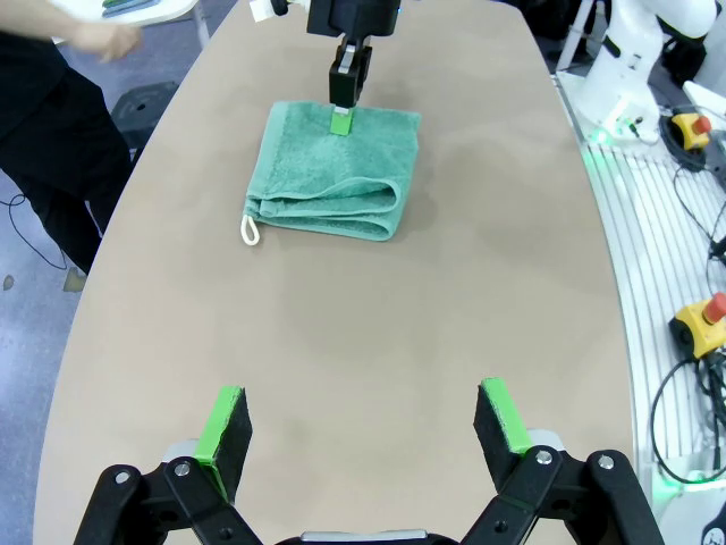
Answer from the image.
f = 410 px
Query: I need to know which of point (174, 248) and point (523, 405) is farther from the camera.
A) point (523, 405) B) point (174, 248)
Result: B
Query: what is distance of point (294, 327) to the camera
A) 0.774m B) 0.187m C) 0.380m D) 0.092m
Result: C
Query: checking depth order, point (85, 416) or point (683, 464) nearer the camera?
A) point (85, 416) B) point (683, 464)
Result: A
